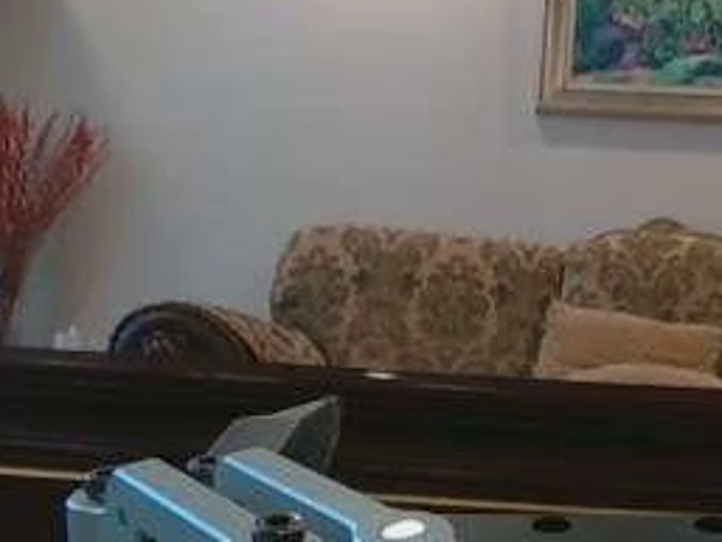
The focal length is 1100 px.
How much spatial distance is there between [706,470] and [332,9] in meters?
2.733

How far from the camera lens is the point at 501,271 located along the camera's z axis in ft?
9.564

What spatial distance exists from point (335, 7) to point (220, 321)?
1429 mm

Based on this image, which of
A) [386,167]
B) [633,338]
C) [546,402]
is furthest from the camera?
[386,167]

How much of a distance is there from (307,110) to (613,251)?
1072 mm

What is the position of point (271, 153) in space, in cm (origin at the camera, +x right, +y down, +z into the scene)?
(-26.4, -36.3, 341.5)

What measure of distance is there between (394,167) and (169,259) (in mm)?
720

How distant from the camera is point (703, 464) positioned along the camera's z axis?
92.7cm

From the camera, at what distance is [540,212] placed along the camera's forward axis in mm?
3201

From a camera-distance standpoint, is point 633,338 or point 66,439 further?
point 633,338

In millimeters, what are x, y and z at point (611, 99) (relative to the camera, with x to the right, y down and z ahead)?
(744, -512, 3202)

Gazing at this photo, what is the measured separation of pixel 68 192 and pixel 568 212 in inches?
58.67

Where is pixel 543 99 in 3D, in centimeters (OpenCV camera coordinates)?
(54.5, -51.4, 324.1)

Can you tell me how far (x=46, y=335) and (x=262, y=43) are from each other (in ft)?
3.501

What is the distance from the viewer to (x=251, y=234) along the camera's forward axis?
3384mm

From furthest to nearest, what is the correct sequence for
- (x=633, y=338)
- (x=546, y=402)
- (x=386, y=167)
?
(x=386, y=167), (x=633, y=338), (x=546, y=402)

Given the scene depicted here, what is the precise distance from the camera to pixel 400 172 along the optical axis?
331.5cm

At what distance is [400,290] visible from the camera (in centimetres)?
293.6

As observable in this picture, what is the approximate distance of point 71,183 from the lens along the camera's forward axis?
3465mm

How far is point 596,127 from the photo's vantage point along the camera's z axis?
3.201m

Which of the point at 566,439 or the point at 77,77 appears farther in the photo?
the point at 77,77

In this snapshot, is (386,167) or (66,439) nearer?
(66,439)

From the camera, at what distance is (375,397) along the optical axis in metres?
0.980
